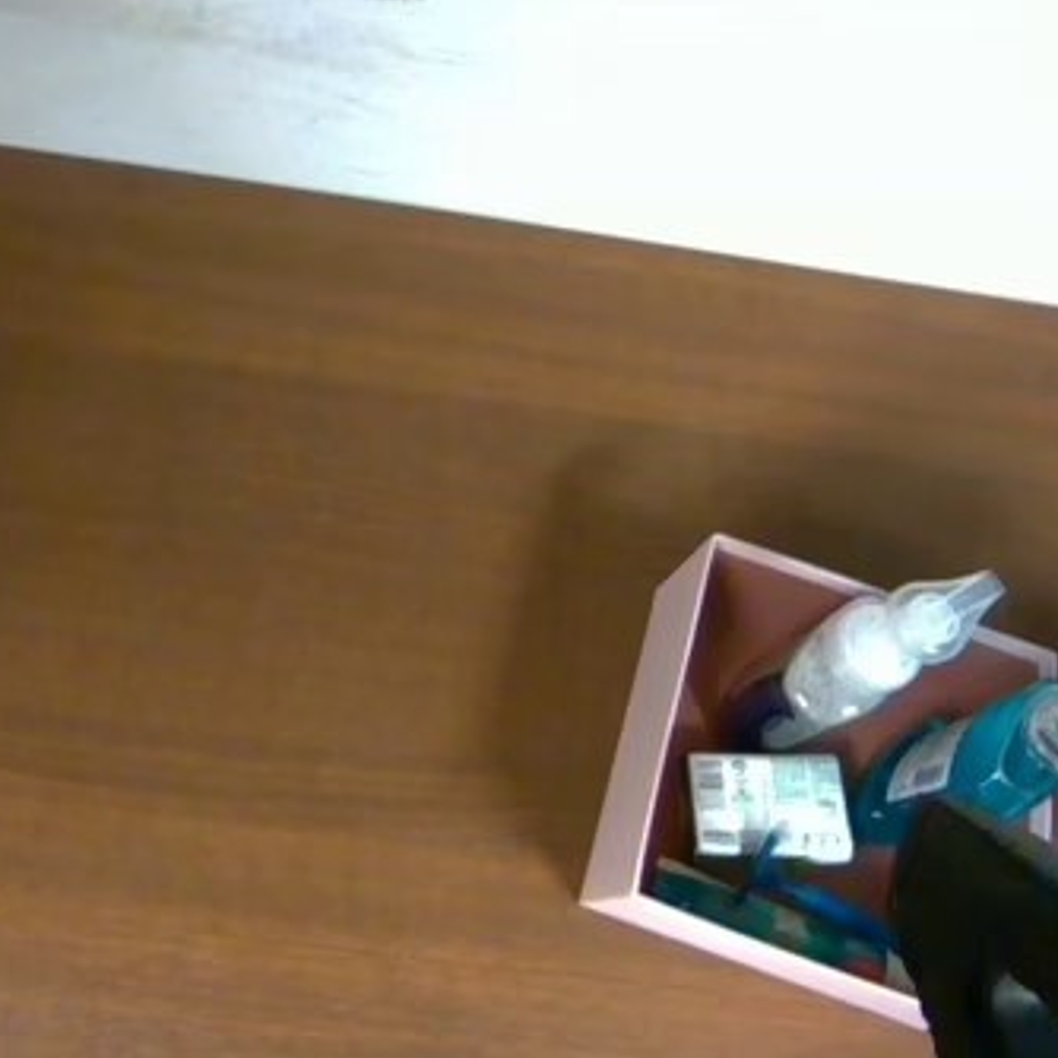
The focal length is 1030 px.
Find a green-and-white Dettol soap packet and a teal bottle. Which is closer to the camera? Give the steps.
Green-and-white Dettol soap packet: pixel (755, 793), depth: about 55.3 cm
Teal bottle: pixel (996, 758), depth: about 47.4 cm
Compare the depths: 47.4 < 55.3
Closer: teal bottle
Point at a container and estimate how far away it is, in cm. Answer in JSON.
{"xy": [749, 597], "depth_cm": 57.8}
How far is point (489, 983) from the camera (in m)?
0.526
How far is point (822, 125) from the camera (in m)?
0.636
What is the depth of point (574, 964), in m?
0.534
